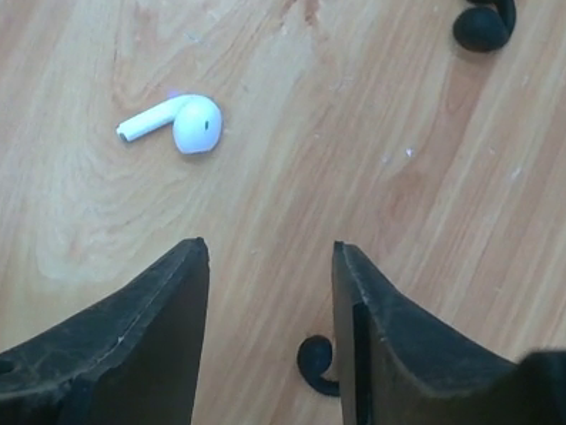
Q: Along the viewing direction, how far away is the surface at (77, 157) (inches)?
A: Maybe 7.5 in.
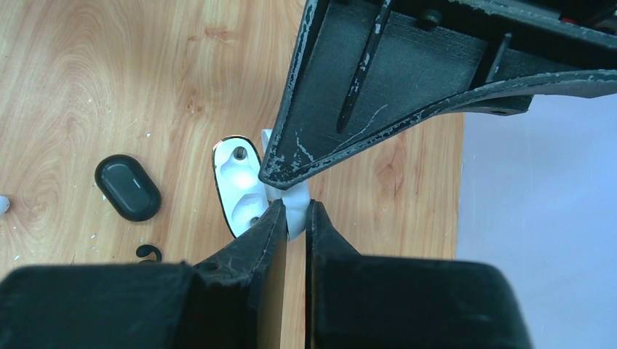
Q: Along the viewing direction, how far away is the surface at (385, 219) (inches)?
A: Maybe 17.4 in.
